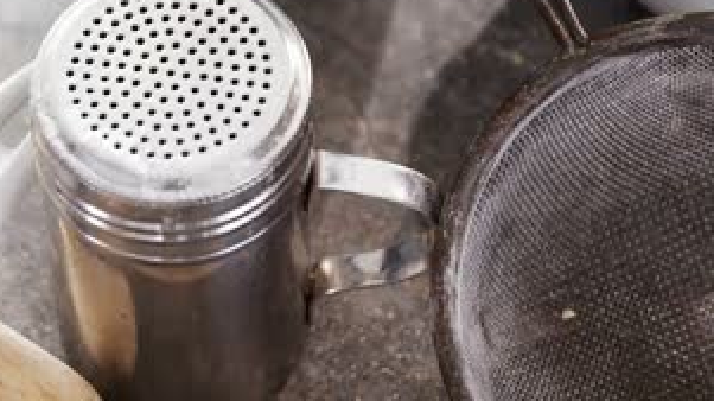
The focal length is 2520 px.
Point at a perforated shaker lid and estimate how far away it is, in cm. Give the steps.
Pixel: (171, 88)
Opposite edges: (32, 103), (309, 72)
Size in the image = √((309 - 32)² + (103 - 72)²) = 279 px
Actual size ≈ 6.9 cm
Distance = focal length × actual size / size in the image = 2520 × 6.9 / 279 = 62.3 cm
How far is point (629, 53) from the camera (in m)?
0.643
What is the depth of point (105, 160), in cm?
61.0
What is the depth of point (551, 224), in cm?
67.2
